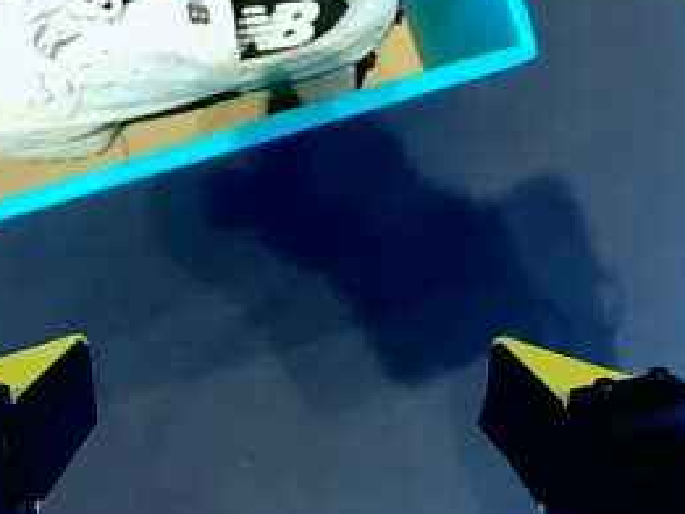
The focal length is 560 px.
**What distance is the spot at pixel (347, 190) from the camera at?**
Around 375 millimeters

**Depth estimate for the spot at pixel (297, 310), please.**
Around 385 millimeters

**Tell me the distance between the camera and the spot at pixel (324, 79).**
Around 325 millimeters

